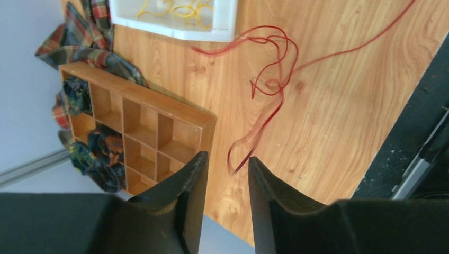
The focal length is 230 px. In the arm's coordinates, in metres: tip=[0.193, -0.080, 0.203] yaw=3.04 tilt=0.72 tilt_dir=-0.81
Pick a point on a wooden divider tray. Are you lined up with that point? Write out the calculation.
Wooden divider tray: at (165, 128)
Where the gripper would land if lowered straight down: (312, 93)
Offset right in the image ≈ -0.242 m
Offset up in the image ≈ -0.098 m
Image right, in the arm's axes = (cos(yaw), sin(yaw)) = (cos(3.04), sin(3.04)) = (-0.995, 0.101)
Image up, in the arm's axes = (-sin(yaw), cos(yaw)) = (-0.101, -0.995)
Move = offset right * image right + offset up * image up = -0.242 * (-0.995, 0.101) + (-0.098) * (-0.101, -0.995) = (0.251, 0.073) m
Goal = tip + move = (0.193, -0.080) + (0.251, 0.073) = (0.444, -0.007) m
Length of the move = sqrt(0.251^2 + 0.073^2) = 0.261 m
Lined up (within 0.02 m)? 0.261 >= 0.02, so no
